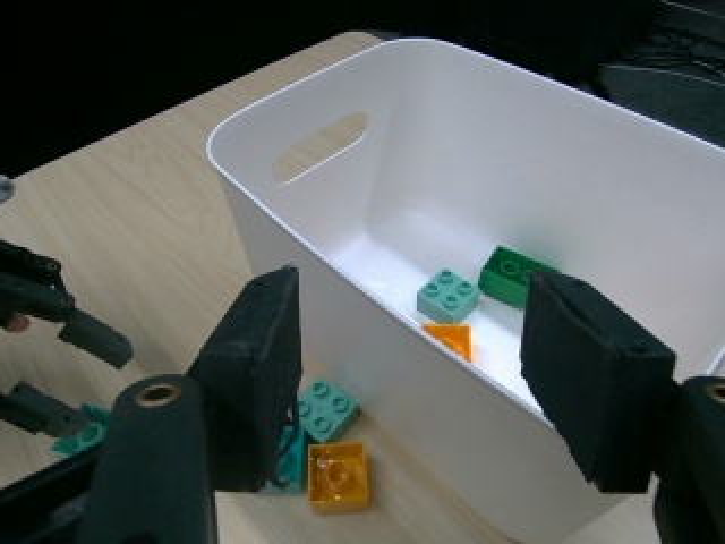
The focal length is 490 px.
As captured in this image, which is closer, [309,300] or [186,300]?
[309,300]

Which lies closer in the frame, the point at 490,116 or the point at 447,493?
the point at 447,493

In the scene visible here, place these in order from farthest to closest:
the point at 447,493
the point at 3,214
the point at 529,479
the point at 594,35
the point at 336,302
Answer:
1. the point at 594,35
2. the point at 3,214
3. the point at 447,493
4. the point at 336,302
5. the point at 529,479

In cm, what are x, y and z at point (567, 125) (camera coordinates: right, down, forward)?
(12.1, -8.6, 28.8)

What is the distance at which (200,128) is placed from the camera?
52.8 cm

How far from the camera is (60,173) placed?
48.8cm

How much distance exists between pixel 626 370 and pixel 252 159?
25.8cm

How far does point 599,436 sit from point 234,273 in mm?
349

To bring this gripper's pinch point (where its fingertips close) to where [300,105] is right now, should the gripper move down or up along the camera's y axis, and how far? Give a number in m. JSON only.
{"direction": "up", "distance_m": 0.107}

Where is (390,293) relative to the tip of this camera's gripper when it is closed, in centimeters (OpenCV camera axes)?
(1.1, 1.0, 25.5)

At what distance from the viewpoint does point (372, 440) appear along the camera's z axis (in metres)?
0.299

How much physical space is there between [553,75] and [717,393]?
73.40 inches

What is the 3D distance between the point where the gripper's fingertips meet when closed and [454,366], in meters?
0.066

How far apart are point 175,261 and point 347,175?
0.161 meters

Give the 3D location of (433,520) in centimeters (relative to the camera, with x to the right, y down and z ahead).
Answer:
(3.9, 13.6, 26.9)

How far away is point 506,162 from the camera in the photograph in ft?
1.096

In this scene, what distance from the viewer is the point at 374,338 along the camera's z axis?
208mm

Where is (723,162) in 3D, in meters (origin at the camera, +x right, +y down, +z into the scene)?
(0.176, -0.054, 0.235)

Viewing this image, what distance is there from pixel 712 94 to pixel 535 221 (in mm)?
1820

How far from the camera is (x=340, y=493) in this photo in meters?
0.266

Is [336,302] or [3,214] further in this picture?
[3,214]

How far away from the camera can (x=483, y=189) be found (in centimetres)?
36.1

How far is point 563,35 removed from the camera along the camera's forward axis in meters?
1.582

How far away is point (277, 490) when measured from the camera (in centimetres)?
28.2

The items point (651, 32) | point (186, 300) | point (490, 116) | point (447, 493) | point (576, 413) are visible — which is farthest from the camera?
point (651, 32)

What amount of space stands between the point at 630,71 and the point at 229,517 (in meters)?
2.049

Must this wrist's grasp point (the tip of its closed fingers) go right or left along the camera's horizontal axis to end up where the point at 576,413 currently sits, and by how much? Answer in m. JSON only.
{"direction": "right", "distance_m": 0.024}
